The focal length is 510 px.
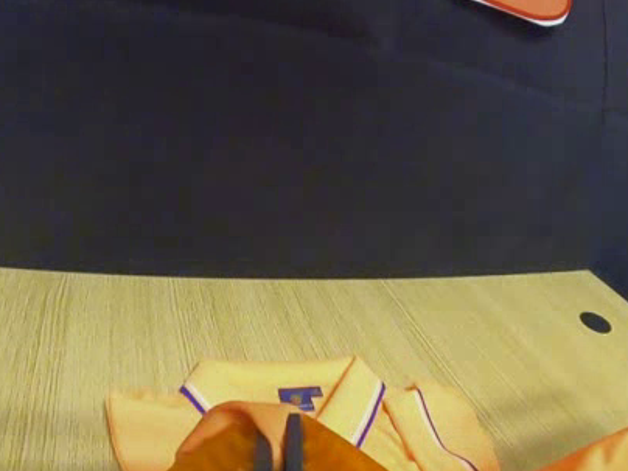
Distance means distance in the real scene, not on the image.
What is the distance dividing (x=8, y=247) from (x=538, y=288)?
0.687 metres

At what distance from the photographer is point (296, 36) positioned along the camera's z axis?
395 millimetres

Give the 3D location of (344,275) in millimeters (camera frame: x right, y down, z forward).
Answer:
(36, 55, 590)

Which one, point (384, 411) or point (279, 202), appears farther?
point (279, 202)

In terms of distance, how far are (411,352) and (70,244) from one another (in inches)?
14.74

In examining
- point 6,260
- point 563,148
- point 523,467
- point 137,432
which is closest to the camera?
point 137,432

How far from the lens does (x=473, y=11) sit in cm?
40.9

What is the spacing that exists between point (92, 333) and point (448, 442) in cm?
33.5

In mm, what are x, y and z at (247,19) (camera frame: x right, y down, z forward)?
(-53, -204, 376)

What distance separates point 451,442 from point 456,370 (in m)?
0.122

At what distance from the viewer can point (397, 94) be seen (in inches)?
17.76

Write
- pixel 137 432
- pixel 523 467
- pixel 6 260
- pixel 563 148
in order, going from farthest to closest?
pixel 563 148
pixel 6 260
pixel 523 467
pixel 137 432

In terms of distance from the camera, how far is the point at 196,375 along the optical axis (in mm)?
409

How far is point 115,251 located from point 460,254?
41.5 centimetres

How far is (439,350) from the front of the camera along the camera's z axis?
1.670ft

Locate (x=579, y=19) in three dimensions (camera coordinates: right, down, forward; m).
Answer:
(0.291, -0.256, 0.433)

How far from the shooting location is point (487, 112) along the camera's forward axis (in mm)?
486

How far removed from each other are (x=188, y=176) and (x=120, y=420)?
0.846ft

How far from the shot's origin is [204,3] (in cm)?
35.8

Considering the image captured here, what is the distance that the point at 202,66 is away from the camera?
0.394 m

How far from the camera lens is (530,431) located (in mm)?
415

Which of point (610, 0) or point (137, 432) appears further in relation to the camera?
point (610, 0)

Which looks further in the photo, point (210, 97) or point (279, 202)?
point (279, 202)
